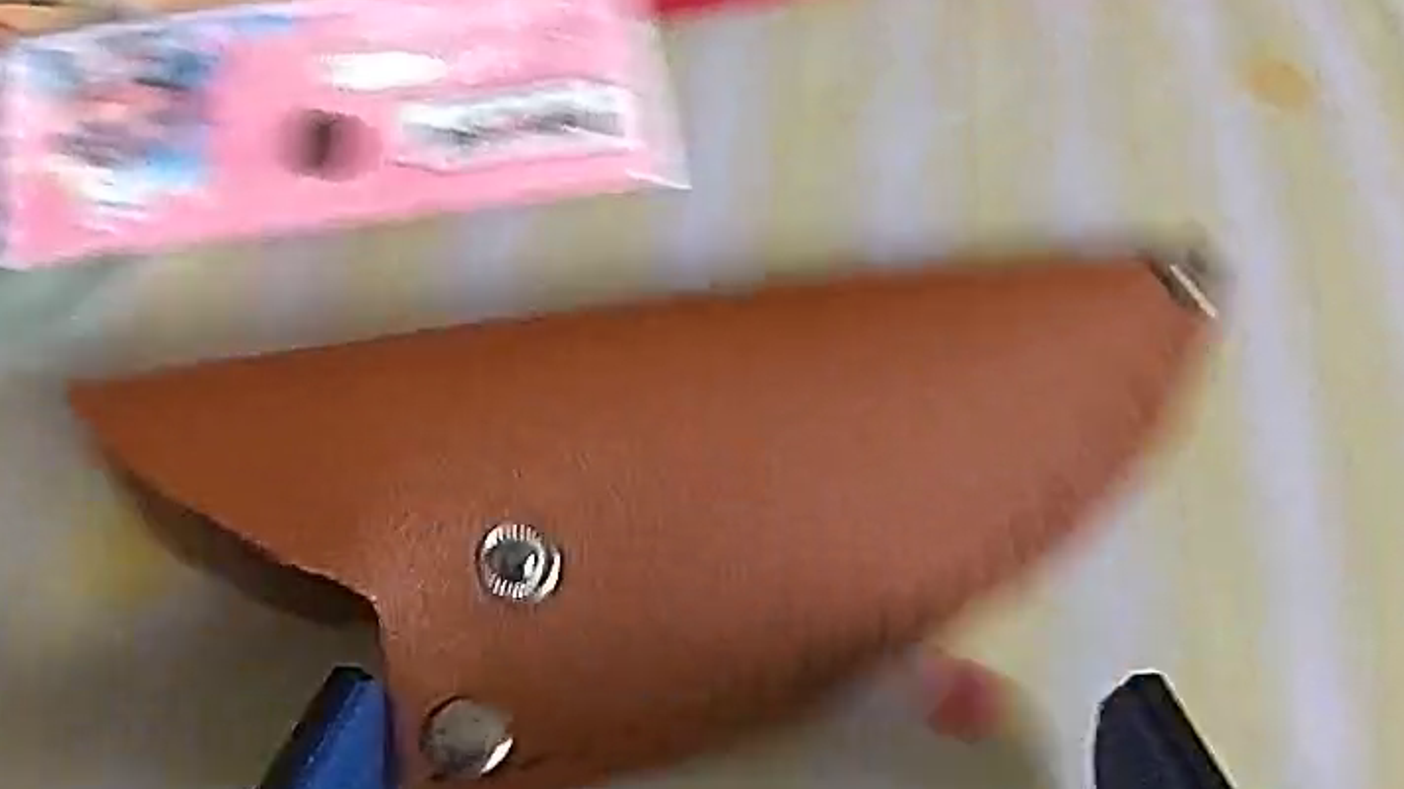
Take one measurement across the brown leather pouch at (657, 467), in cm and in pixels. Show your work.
Physical span ≈ 4.9 cm
Edges: (634, 305), (700, 754)
Span in pixels = √((700 - 634)² + (754 - 305)²) = 454 px
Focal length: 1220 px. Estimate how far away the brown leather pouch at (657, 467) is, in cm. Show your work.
Depth = focal length × physical span / span in pixels = 1220 × 4.9 / 454 = 13.2 cm
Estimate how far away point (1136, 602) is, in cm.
13.6
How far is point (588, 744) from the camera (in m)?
0.116
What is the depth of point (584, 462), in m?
0.121
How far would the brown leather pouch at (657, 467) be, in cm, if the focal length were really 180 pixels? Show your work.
Depth = focal length × physical span / span in pixels = 180 × 4.9 / 454 = 1.9 cm
